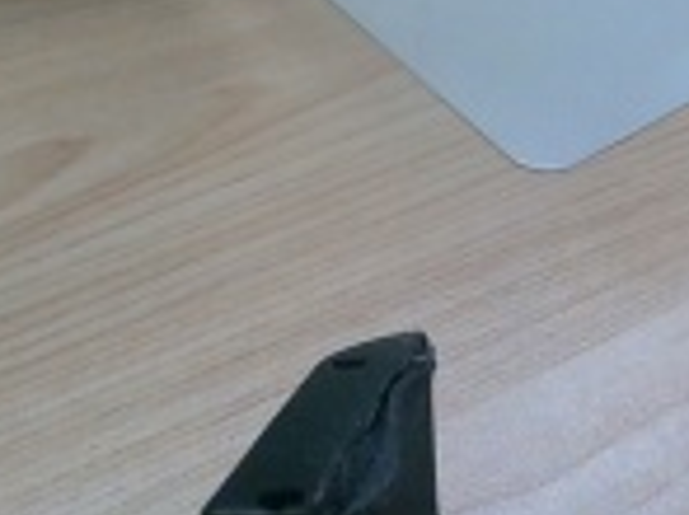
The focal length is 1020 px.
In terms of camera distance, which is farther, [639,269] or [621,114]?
[621,114]

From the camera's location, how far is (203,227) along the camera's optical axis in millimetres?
206

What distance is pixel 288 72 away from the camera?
0.772 ft

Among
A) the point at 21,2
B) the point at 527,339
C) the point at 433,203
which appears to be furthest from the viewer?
the point at 21,2

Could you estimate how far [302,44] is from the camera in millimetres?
242

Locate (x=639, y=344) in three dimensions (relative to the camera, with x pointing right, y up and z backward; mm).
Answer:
(54, -16, -181)

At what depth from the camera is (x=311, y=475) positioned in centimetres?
7.5

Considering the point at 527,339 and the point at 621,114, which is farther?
the point at 621,114

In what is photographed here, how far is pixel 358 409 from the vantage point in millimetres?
85

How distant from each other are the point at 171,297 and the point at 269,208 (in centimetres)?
2.7

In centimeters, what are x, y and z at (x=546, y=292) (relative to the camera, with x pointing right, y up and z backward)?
(3.8, -0.6, -19.0)

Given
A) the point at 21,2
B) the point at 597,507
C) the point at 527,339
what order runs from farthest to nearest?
the point at 21,2 → the point at 527,339 → the point at 597,507

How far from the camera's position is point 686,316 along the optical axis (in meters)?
0.184

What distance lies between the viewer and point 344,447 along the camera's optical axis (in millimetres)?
79

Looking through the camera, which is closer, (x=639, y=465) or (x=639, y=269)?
(x=639, y=465)

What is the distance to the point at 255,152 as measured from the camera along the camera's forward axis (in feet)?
0.718

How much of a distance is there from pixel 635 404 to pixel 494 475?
0.029 meters

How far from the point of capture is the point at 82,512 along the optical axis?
0.550ft

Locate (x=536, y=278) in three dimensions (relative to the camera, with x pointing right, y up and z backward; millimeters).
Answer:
(37, -4, -193)

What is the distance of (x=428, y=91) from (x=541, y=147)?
2.9 cm

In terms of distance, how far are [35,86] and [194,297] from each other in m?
0.067

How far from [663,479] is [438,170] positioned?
0.082 meters
